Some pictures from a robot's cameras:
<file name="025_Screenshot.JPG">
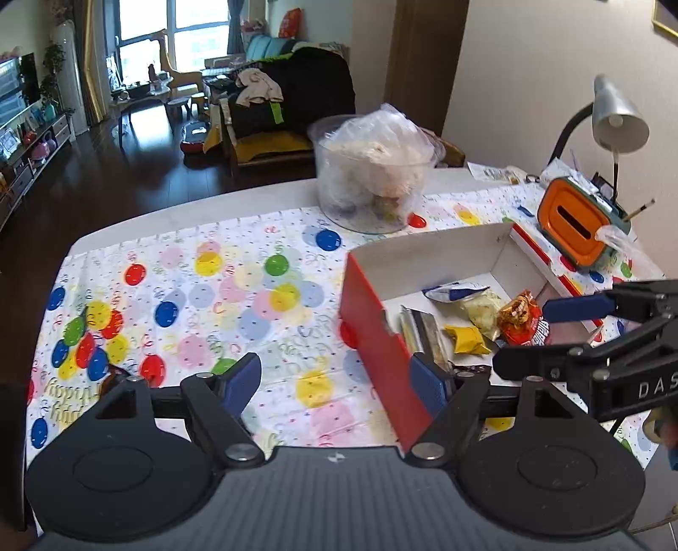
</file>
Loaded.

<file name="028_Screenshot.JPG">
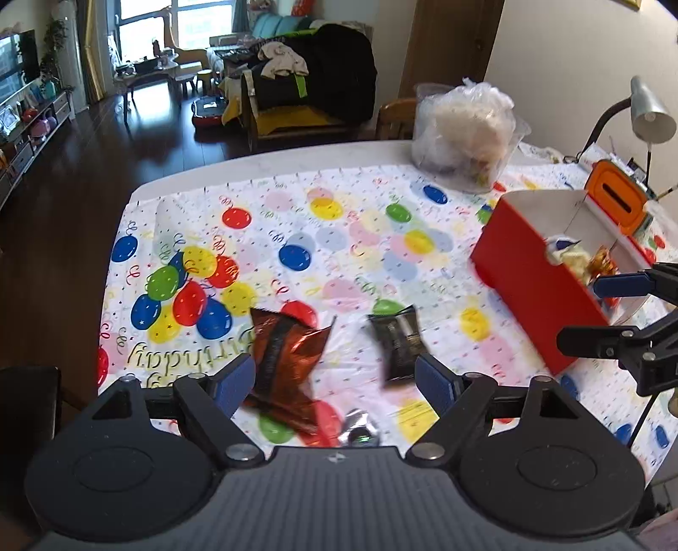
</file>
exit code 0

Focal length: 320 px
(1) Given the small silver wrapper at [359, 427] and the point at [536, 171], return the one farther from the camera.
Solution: The point at [536, 171].
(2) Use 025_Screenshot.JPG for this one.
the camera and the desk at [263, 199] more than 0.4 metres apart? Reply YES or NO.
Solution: YES.
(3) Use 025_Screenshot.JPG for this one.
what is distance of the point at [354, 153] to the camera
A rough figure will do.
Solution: Around 0.43 metres.
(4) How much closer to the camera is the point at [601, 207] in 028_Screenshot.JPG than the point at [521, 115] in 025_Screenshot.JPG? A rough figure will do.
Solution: 0.43 metres.
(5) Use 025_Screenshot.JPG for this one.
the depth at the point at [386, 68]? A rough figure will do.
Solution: Around 1.85 metres.
